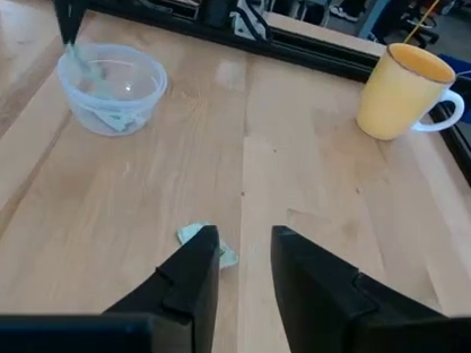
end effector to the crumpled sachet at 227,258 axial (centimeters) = 16.1
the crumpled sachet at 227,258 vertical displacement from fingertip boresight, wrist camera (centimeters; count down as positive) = 11.1
